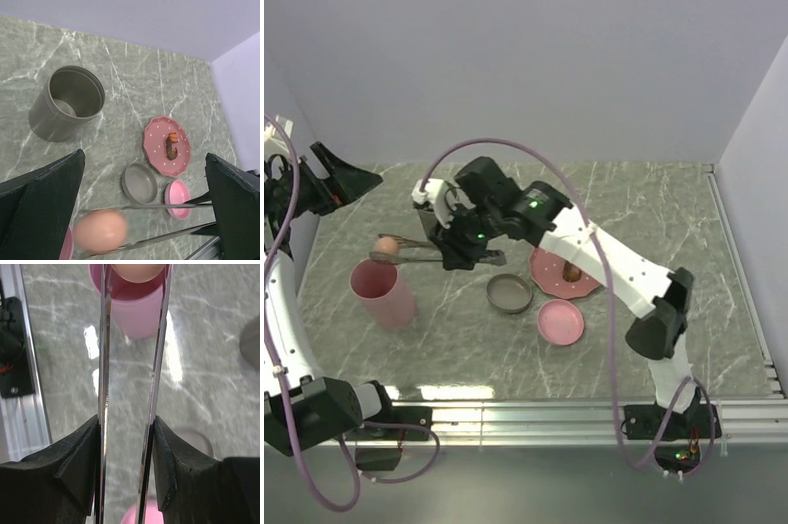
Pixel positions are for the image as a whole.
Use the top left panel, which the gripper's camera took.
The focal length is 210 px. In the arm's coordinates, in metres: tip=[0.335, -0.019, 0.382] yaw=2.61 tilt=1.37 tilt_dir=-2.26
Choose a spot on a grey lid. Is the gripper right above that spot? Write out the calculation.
Grey lid: pixel (139, 183)
Where the gripper would land: (35, 201)
Gap right in the image ~ 0.245 m
Gap up in the image ~ 0.070 m
Image right, in the arm's axes = (cos(yaw), sin(yaw)) = (cos(2.61), sin(2.61)) = (-0.862, 0.507)
Image up, in the arm's axes = (-sin(yaw), cos(yaw)) = (-0.507, -0.862)
Move = gap right * image right + gap up * image up = 0.245 * (-0.862, 0.507) + 0.070 * (-0.507, -0.862) = (-0.247, 0.064) m
New position = tip + move = (0.335, -0.019) + (-0.247, 0.064) = (0.088, 0.045) m
Length of the move = sqrt((-0.247)**2 + 0.064**2) = 0.255 m
Lined up (within 0.02 m)? 0.255 >= 0.02, so no
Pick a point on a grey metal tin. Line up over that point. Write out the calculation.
Grey metal tin: pixel (69, 108)
Where the gripper would land: (35, 201)
Gap right in the image ~ 0.024 m
Gap up in the image ~ 0.218 m
Image right, in the arm's axes = (cos(yaw), sin(yaw)) = (cos(2.61), sin(2.61)) = (-0.862, 0.507)
Image up, in the arm's axes = (-sin(yaw), cos(yaw)) = (-0.507, -0.862)
Move = gap right * image right + gap up * image up = 0.024 * (-0.862, 0.507) + 0.218 * (-0.507, -0.862) = (-0.131, -0.176) m
New position = tip + move = (0.335, -0.019) + (-0.131, -0.176) = (0.204, -0.195) m
Length of the move = sqrt((-0.131)**2 + (-0.176)**2) = 0.219 m
Lined up before moving (within 0.02 m)? 0.219 >= 0.02, so no
